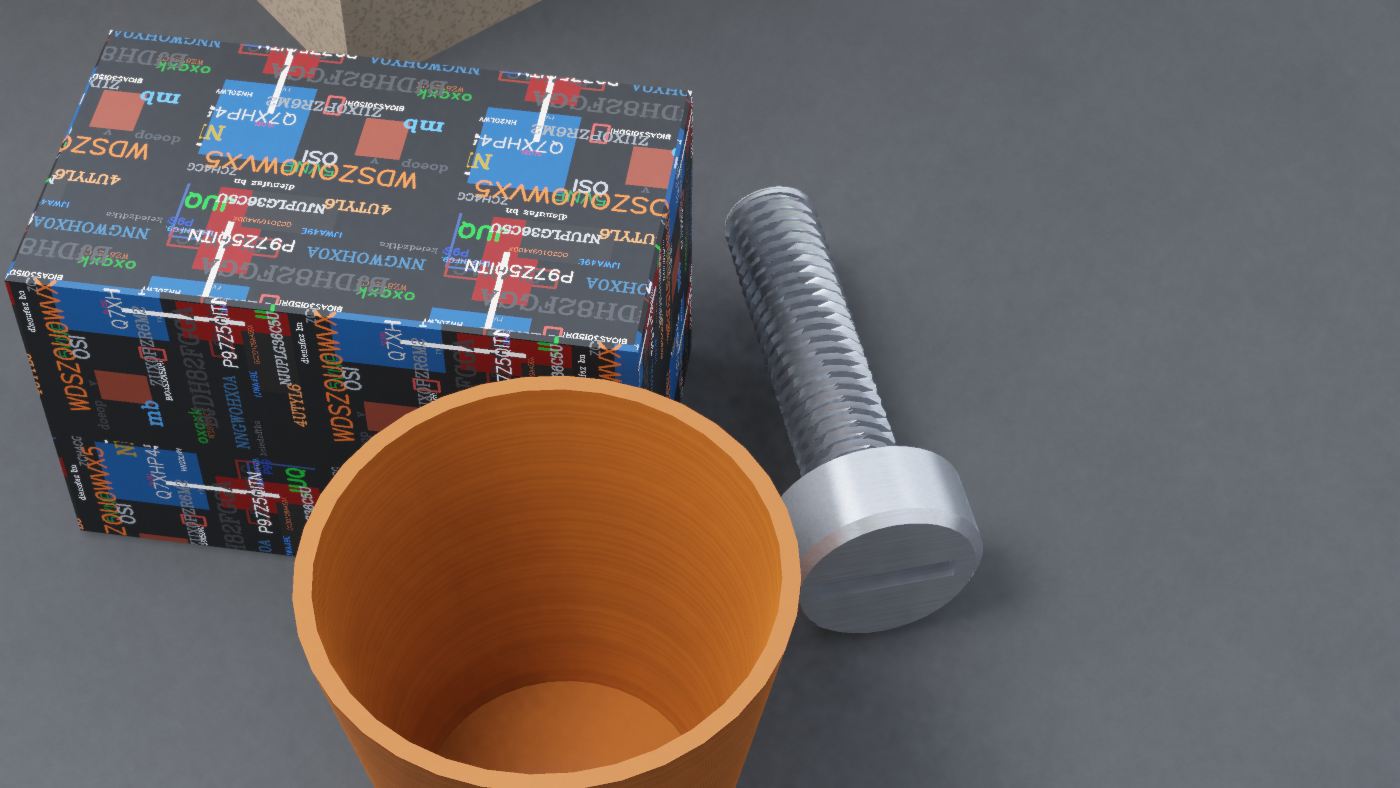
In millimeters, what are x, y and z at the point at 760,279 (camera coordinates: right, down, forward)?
(12, -23, 518)

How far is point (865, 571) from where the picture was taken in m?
0.47

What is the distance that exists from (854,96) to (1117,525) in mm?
131

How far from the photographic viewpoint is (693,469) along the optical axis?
0.43 metres

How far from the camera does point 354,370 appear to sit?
0.46 metres

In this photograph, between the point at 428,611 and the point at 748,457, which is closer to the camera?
the point at 748,457

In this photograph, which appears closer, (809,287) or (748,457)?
(748,457)

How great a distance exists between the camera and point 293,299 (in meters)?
0.45

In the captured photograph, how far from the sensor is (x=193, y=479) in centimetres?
48.7

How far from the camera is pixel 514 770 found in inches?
18.44

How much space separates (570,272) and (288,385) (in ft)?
0.18

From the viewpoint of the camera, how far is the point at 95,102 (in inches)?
18.75

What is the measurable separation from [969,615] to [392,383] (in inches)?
4.82

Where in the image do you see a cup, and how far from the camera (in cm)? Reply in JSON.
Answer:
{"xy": [548, 592], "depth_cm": 46.5}

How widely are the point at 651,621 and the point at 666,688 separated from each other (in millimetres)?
15

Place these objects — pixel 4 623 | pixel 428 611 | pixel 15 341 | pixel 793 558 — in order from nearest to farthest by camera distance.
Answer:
pixel 793 558 < pixel 428 611 < pixel 4 623 < pixel 15 341

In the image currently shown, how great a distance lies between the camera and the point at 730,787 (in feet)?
1.40

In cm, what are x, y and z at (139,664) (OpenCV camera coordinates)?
(-10.7, 5.1, 48.7)
